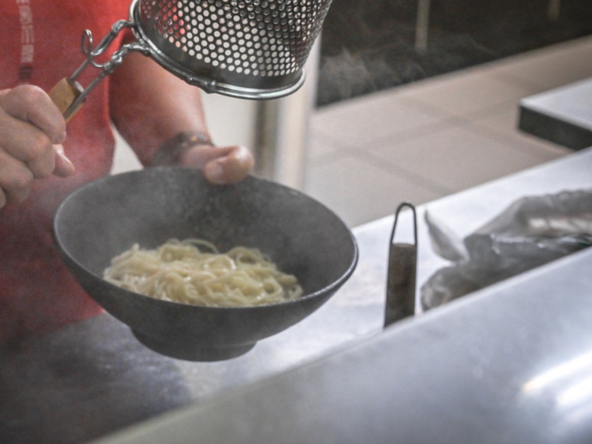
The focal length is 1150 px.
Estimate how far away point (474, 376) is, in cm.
59.1
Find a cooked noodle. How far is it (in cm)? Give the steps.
Location: (203, 275)
Edges: (105, 269), (299, 284)
Span in pixels = sqrt((299 - 105)**2 + (284 - 269)**2) = 195 px
Actual span ~ 15.5 cm
Distance = focal length * actual span / span in pixels = 1150 * 15.5 / 195 = 91.4 cm
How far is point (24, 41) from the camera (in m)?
0.92
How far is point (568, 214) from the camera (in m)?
1.01
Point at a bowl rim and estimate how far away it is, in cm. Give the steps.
Location: (208, 308)
Edges: (52, 221), (354, 267)
Span in pixels = sqrt((354 - 52)**2 + (267 - 221)**2) = 305 px
Actual span ~ 21.0 cm
Distance = focal length * actual span / span in pixels = 1150 * 21.0 / 305 = 79.2 cm
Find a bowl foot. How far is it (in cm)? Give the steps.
Location: (192, 348)
Edges: (134, 337), (249, 350)
Span in pixels = sqrt((249 - 134)**2 + (350 - 337)**2) = 116 px
Actual span ~ 8.3 cm
Distance = focal length * actual span / span in pixels = 1150 * 8.3 / 116 = 82.3 cm
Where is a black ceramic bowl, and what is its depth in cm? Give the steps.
Location: (216, 223)
Edges: (56, 236), (353, 269)
Span in pixels = sqrt((353 - 56)**2 + (269 - 236)**2) = 299 px
Actual span ~ 23.6 cm
Distance = focal length * actual span / span in pixels = 1150 * 23.6 / 299 = 90.8 cm
